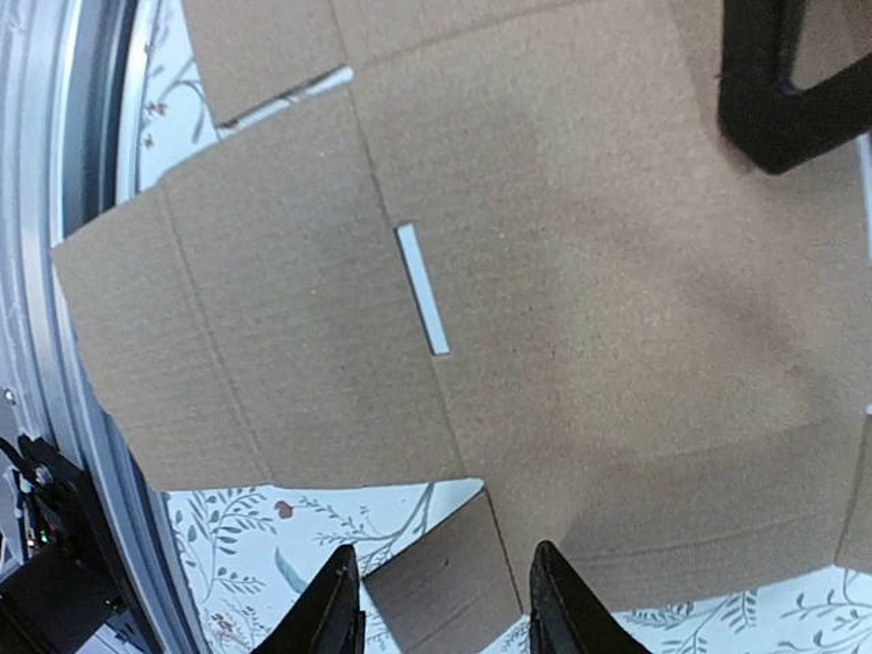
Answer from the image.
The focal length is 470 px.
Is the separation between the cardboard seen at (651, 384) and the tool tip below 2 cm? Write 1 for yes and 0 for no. 0
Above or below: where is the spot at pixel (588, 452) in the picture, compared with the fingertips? above
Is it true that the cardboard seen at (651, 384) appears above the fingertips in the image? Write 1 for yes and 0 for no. 1
